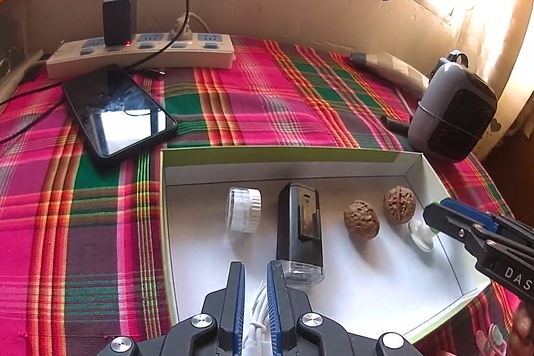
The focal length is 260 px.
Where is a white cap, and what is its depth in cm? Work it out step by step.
Location: (244, 208)
Endpoints: (241, 232), (245, 188)
Size in pixels = √((245 − 241)² + (232 − 188)²) = 44 px
Real size ≈ 2.6 cm
Distance = focal length × real size ÷ size in pixels = 260 × 2.6 ÷ 44 = 15.4 cm
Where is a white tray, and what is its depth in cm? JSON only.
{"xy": [382, 285], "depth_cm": 16.8}
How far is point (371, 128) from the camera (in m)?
0.289
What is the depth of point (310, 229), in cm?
15.6
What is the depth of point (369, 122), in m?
0.299
